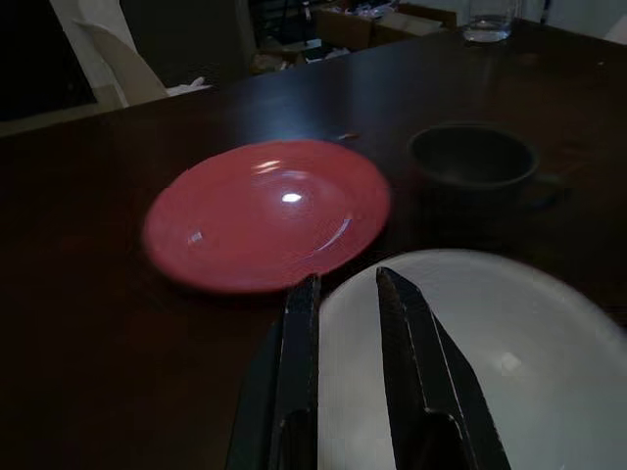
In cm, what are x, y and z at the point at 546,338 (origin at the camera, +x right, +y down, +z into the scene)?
(12.7, 5.9, 21.9)

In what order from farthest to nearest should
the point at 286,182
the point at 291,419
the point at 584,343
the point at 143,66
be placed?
the point at 143,66 > the point at 286,182 > the point at 584,343 > the point at 291,419

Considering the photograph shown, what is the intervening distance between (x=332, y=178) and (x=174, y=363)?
216mm

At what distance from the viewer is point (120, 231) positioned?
35.8cm

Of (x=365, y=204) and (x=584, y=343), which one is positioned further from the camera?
(x=365, y=204)

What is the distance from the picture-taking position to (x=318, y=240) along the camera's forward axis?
322 millimetres

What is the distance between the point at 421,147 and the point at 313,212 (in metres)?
0.107

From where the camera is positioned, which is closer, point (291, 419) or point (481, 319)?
point (291, 419)

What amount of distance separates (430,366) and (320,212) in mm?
281

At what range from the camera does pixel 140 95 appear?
39.88 inches

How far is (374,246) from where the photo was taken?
31.4 cm

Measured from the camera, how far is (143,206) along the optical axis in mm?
385

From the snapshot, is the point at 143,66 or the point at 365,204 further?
the point at 143,66

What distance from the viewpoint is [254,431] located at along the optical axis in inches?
2.50

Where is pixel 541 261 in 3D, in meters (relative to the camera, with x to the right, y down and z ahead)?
(0.164, 0.022, 0.289)

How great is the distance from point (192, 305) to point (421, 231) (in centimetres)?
18.7

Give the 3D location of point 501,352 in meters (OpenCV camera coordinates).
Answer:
(0.106, 0.070, 0.227)

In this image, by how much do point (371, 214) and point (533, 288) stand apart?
0.137m

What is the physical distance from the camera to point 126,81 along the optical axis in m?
1.034

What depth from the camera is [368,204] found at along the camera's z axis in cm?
34.0

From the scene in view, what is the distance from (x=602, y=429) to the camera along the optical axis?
0.179m

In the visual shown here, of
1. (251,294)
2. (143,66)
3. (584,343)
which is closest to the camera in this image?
(584,343)

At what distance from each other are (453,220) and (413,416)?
0.861 ft
